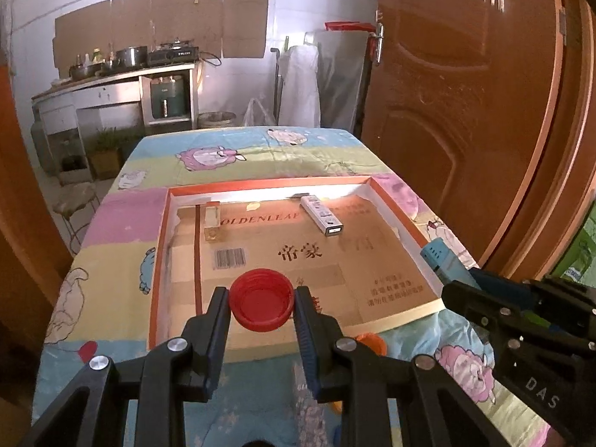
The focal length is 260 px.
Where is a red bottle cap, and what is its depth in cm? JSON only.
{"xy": [262, 299], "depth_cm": 11.9}
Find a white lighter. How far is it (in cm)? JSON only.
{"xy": [321, 215], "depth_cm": 32.3}
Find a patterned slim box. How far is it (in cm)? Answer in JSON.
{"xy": [311, 419], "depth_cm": 14.4}
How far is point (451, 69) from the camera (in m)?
0.493
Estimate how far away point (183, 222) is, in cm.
32.2
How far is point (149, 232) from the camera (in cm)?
30.9
